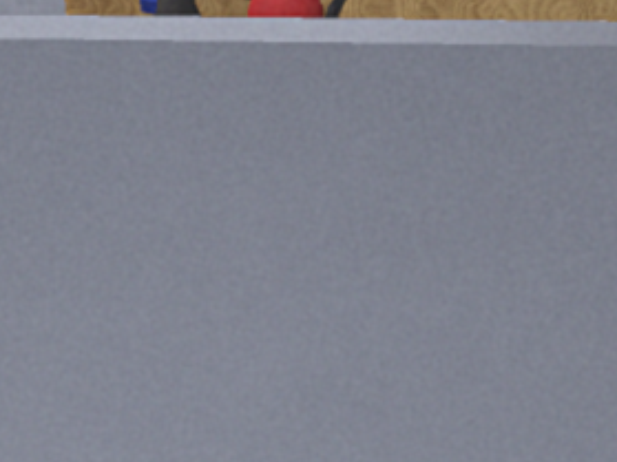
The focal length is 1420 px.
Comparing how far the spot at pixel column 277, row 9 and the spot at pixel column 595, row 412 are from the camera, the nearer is the spot at pixel column 595, row 412.
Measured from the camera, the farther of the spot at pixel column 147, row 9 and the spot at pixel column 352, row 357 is the spot at pixel column 147, row 9.
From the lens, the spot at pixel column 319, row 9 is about 126.4 centimetres away.
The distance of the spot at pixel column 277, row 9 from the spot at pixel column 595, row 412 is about 81.9 centimetres.
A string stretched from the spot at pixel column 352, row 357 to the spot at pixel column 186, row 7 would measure 72.1 centimetres.
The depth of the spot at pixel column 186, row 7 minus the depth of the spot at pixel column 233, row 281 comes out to 68.5 centimetres.
